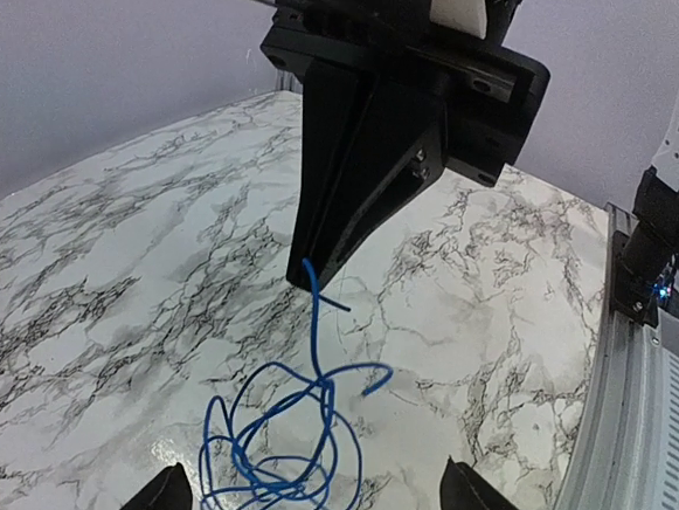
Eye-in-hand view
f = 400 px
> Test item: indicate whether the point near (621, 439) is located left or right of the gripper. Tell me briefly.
The answer is right.
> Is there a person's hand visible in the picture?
No, there isn't.
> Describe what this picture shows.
A black robot gripper holds one end of a tangled blue cord above a white surface with grey veining.
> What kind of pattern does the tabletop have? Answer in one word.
Marbled
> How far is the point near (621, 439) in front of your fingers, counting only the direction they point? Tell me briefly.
Something like 10.1 centimeters.
